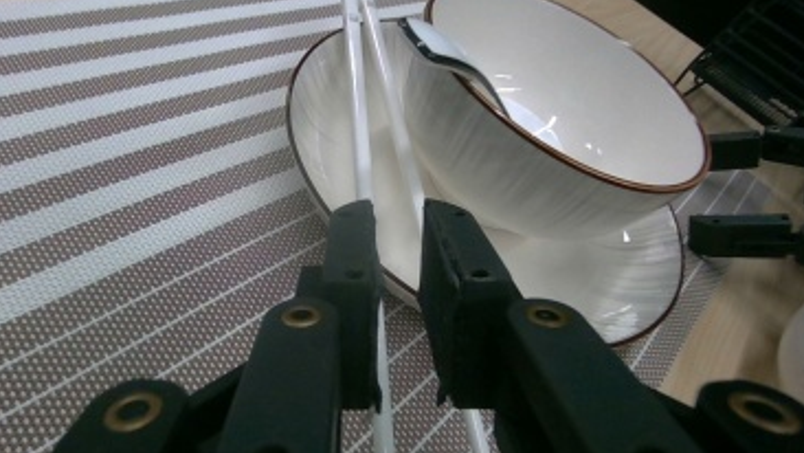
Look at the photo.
Operator: How far away does the striped placemat sit from the point where this was shot?
[A] 78 mm [B] 112 mm [C] 162 mm
Robot: [C]
Operator: Distance of the plate from the lens?
[A] 206 mm [B] 107 mm
Robot: [A]
Operator: Quick check: the small white bowl seen at [563, 170] wider than 52 mm?
[A] Yes [B] No
Robot: [A]
